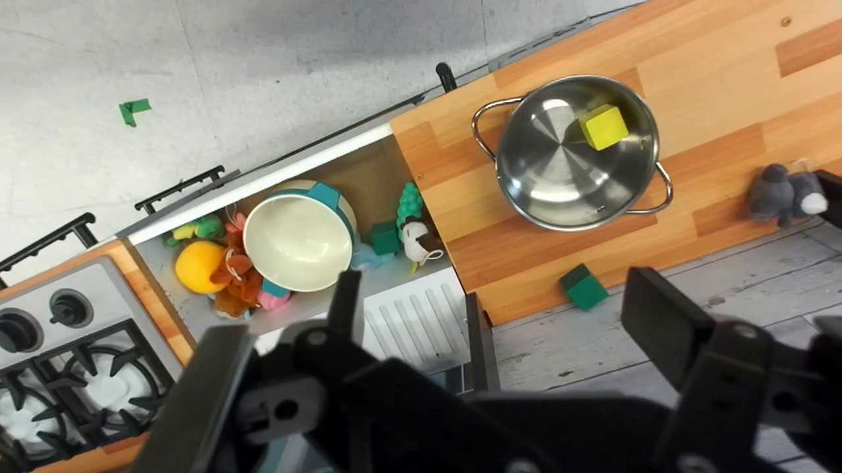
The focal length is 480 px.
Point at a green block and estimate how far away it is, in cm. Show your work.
Location: (585, 288)
Opposite edges: (569, 272), (596, 305)
Size in pixels = √((596 - 569)² + (305 - 272)²) = 43 px
Physical size ≈ 4.3 cm
Distance from the camera = focal length × physical size / size in pixels = 480 × 4.3 / 43 = 48.0 cm
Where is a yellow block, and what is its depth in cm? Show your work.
Location: (604, 127)
Opposite edges: (594, 109), (612, 144)
Size in pixels = √((612 - 594)² + (144 - 109)²) = 39 px
Physical size ≈ 3.6 cm
Distance from the camera = focal length × physical size / size in pixels = 480 × 3.6 / 39 = 44.3 cm
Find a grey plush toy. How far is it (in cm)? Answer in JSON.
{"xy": [779, 191], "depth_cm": 43.9}
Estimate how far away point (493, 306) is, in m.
0.538
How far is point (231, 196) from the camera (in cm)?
52.6
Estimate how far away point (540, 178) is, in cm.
46.5
